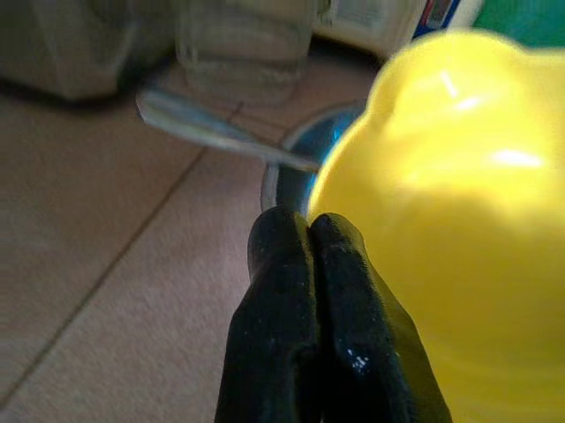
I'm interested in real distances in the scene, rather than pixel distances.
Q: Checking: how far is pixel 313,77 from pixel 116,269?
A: 7.4 inches
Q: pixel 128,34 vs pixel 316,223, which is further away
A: Pixel 128,34
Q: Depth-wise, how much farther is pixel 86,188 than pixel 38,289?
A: 1.4 inches
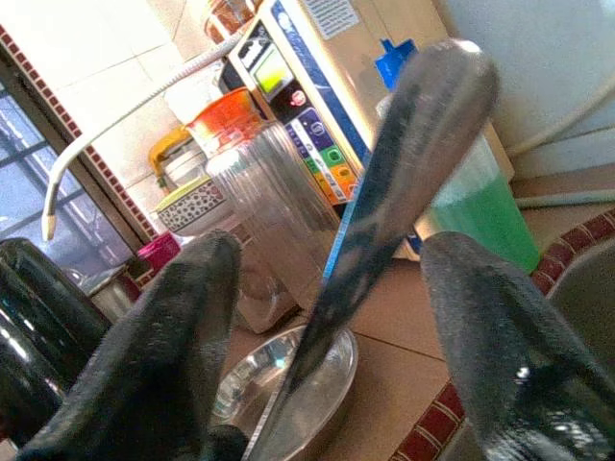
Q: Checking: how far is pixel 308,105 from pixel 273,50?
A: 2.3 inches
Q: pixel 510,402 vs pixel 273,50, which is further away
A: Pixel 273,50
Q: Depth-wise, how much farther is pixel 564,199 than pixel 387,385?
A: 2.4 inches
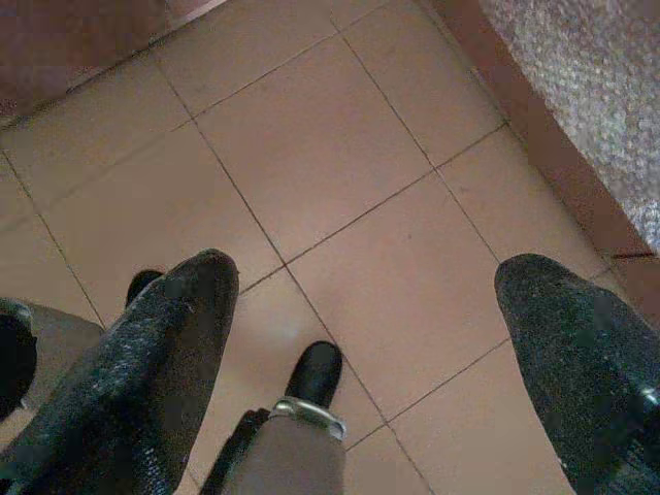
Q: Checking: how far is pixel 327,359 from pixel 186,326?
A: 22.8 inches
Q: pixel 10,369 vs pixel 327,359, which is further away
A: Pixel 327,359
